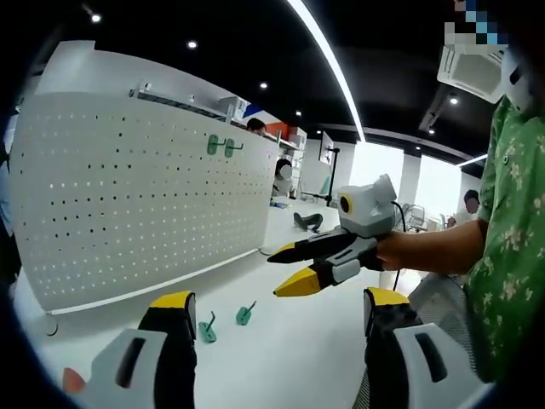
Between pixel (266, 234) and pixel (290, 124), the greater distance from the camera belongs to pixel (290, 124).
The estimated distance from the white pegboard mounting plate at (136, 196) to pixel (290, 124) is eighteen feet.
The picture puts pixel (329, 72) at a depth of eight feet.
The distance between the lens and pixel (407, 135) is twelve feet.
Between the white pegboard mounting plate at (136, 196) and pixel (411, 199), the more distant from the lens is pixel (411, 199).
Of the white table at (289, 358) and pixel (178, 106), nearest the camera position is the white table at (289, 358).
